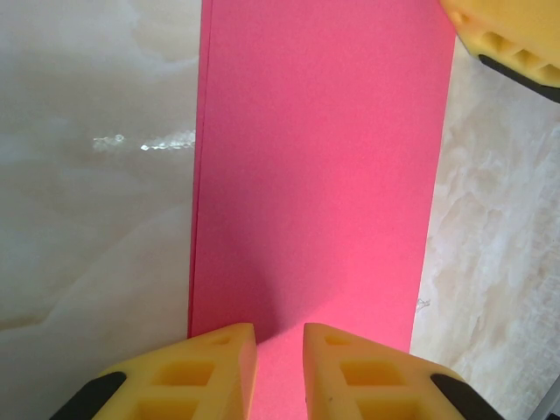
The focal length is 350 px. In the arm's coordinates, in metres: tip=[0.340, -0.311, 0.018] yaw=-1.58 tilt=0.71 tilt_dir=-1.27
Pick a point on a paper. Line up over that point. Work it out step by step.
Paper: at (280, 336)
Spot straight below the gripper: (269, 332)
Offset right in the image ≈ 0.003 m
Offset up in the image ≈ -0.003 m
Image right, in the arm's axes = (cos(yaw), sin(yaw)) = (cos(-1.58), sin(-1.58)) = (-0.009, -1.000)
Image up, in the arm's axes = (-sin(yaw), cos(yaw)) = (1.000, -0.009)
Move = offset right × image right + offset up × image up = 0.003 × (-0.009, -1.000) + (-0.003) × (1.000, -0.009) = (-0.003, -0.003) m
Target = tip + move = (0.340, -0.311) + (-0.003, -0.003) = (0.337, -0.314) m
Distance to move = √((-0.003)² + (-0.003)²) = 0.004 m
Lined up before the move (within 0.02 m)? 0.004 < 0.02, so yes
